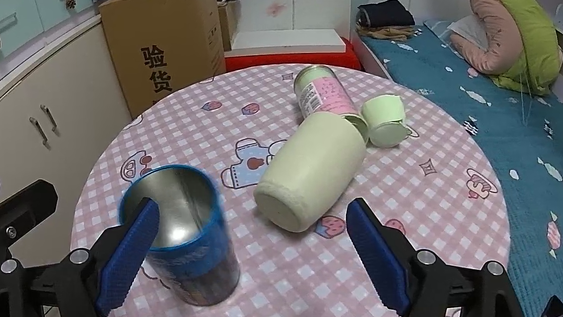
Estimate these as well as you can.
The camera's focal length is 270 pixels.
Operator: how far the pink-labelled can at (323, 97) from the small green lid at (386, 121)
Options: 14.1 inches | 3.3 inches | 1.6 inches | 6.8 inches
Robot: 3.3 inches
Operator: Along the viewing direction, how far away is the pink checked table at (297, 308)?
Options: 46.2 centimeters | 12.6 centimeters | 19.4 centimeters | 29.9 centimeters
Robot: 19.4 centimeters
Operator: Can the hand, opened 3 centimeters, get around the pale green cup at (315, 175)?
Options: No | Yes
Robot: No
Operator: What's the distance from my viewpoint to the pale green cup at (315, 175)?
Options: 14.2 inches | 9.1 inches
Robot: 9.1 inches
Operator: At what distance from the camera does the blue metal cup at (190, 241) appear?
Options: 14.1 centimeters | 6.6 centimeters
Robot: 14.1 centimeters
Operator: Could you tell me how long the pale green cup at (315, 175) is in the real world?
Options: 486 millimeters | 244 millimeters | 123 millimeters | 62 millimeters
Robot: 123 millimeters
